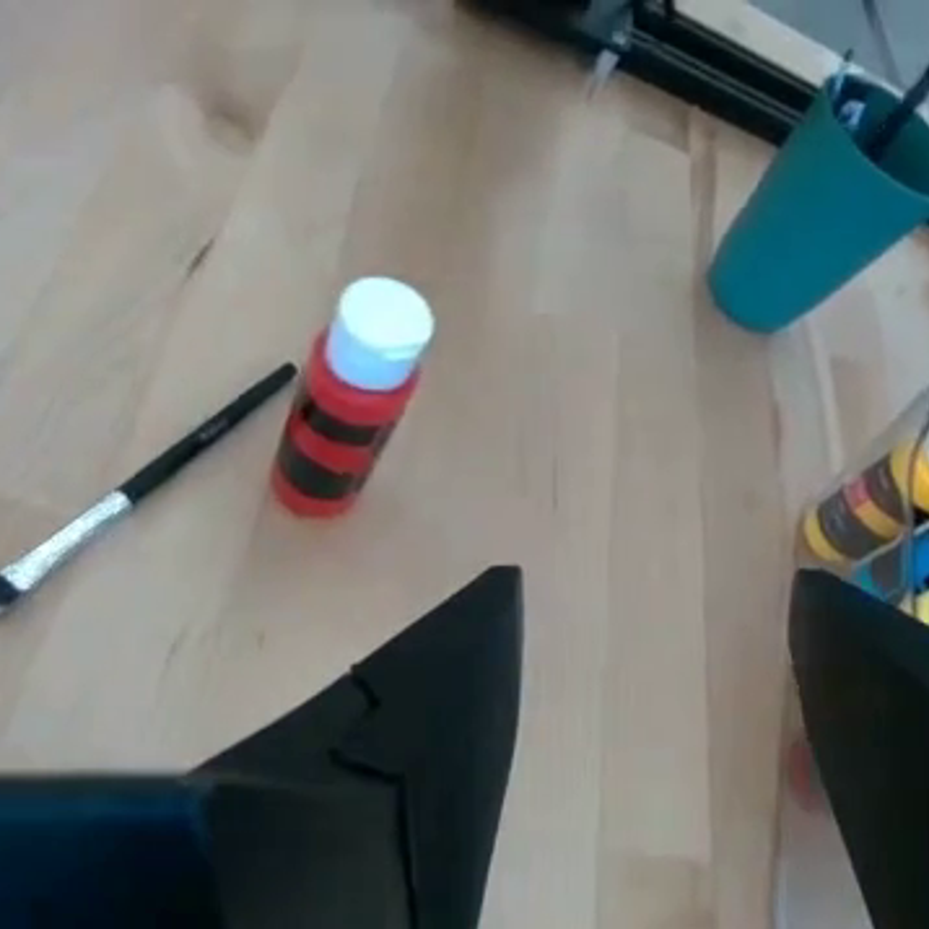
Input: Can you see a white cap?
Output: yes
